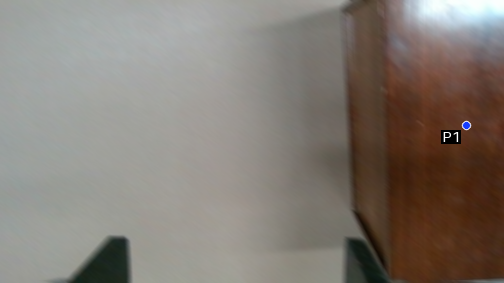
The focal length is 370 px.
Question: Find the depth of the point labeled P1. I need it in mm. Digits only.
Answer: 393

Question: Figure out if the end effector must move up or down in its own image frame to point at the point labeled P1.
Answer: up

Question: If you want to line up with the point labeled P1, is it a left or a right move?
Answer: right

